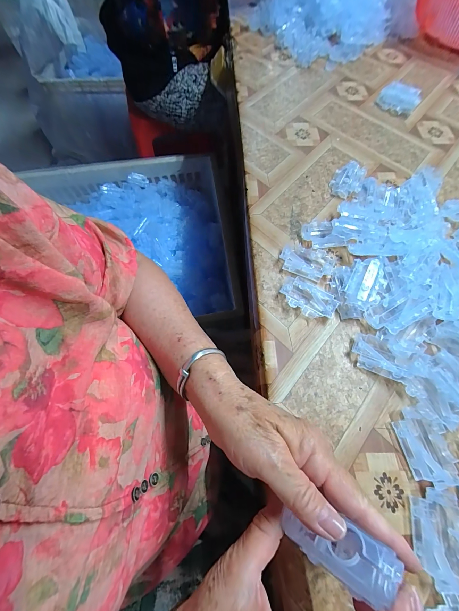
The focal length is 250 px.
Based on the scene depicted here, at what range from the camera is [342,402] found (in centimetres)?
26.4

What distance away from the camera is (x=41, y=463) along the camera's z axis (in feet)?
0.503

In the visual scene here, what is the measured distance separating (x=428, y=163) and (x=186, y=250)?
55.9 centimetres

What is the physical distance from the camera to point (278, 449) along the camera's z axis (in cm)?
15.9

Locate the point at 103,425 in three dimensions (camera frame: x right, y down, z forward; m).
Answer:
(-0.098, 0.093, 0.191)

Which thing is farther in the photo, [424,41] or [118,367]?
[424,41]

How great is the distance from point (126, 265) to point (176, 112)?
2.417 ft

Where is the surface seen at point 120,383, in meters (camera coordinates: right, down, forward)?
(-0.092, 0.066, 0.209)

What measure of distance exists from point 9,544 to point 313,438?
0.189 m

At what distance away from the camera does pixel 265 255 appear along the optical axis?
0.339 meters

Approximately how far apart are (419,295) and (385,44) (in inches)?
24.90

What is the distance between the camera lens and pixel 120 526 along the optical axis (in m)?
0.200

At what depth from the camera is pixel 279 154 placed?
16.20 inches

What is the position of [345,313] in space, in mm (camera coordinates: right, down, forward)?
(141, 10, 300)

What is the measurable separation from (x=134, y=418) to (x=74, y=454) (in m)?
0.049

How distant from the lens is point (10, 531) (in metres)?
0.142

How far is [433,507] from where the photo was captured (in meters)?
0.227

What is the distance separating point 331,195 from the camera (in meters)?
0.379

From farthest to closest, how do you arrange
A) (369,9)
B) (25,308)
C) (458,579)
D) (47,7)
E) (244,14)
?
(47,7)
(244,14)
(369,9)
(458,579)
(25,308)

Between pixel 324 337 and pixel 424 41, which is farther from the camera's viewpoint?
pixel 424 41

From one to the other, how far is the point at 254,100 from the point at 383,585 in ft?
2.045

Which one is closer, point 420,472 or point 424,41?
point 420,472

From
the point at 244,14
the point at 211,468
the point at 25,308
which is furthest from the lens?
the point at 244,14
